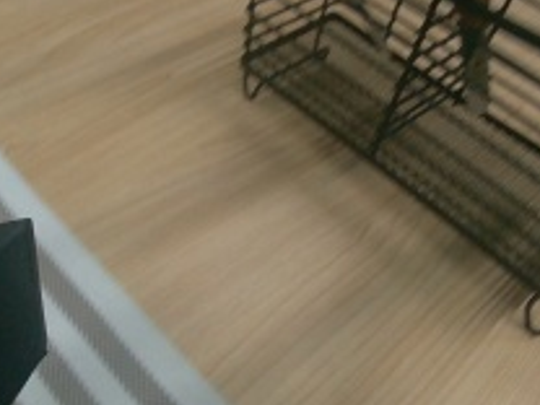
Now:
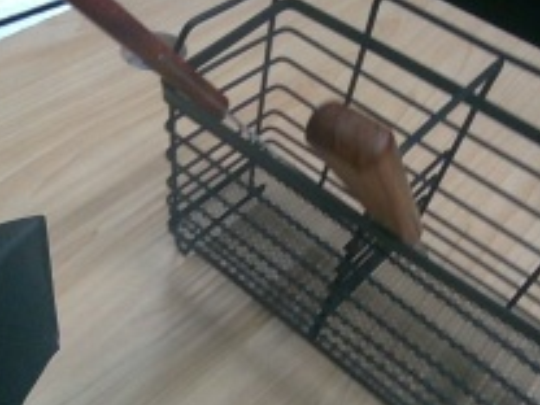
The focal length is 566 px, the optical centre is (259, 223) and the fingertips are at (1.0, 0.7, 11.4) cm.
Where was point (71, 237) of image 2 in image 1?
[146, 77]
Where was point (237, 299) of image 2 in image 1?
[299, 138]
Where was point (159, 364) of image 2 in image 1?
[225, 180]
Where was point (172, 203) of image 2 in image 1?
[249, 45]
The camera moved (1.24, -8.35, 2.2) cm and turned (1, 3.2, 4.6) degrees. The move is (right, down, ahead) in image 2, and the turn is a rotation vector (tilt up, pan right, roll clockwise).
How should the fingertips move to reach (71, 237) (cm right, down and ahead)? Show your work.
Match in image 1: (146, 77)
Lens distortion: small
With the camera's turn undone = (146, 77) rotated by (-1, -3.2, -4.6) degrees = (102, 96)
Shift in y = 96 - 237 = -141 px
Pixels from centre = 96 - 223 = -127 px
Depth = (focal length × move down - pixels from centre × move ahead) / shift = (566 × (-8.35) - (-127) × 2.2) / (-141) = (-4726.1 - (-279.4)) / (-141) = -4446.7 / (-141) = 31.5 cm
Right of the camera = (x - centre x) × depth / focal length = (71 - 259) × 31.5 / 566 = -10.5 cm
Down from the camera = (y - centre y) × depth / focal length = (237 - 223) × 31.5 / 566 = 0.8 cm
Offset = (right, down, depth) - fingertips = (-10.5, 0.8, 31.5) - (1.0, 0.7, 11.4) = (-11.5, 0.1, 20.1) cm
Would the fingertips close on that exact spot? no
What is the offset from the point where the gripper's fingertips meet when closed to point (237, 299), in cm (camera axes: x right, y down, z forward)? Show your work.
Match in image 1: (299, 138)
Lens distortion: small
With the camera's turn undone = (299, 138) rotated by (-1, -3.2, -4.6) degrees = (261, 147)
Shift in y = 147 - 299 = -152 px
Pixels from centre = 147 - 223 = -76 px
Depth = (focal length × move down - pixels from centre × move ahead) / shift = (566 × (-8.35) - (-76) × 2.2) / (-152) = (-4726.1 - (-167.2)) / (-152) = -4558.9 / (-152) = 30.0 cm
Right of the camera = (x - centre x) × depth / focal length = (237 - 259) × 30.0 / 566 = -1.2 cm
Down from the camera = (y - centre y) × depth / focal length = (299 - 223) × 30.0 / 566 = 4.0 cm
Offset = (right, down, depth) - fingertips = (-1.2, 4.0, 30.0) - (1.0, 0.7, 11.4) = (-2.2, 3.3, 18.6) cm
Would the fingertips close on that exact spot? no
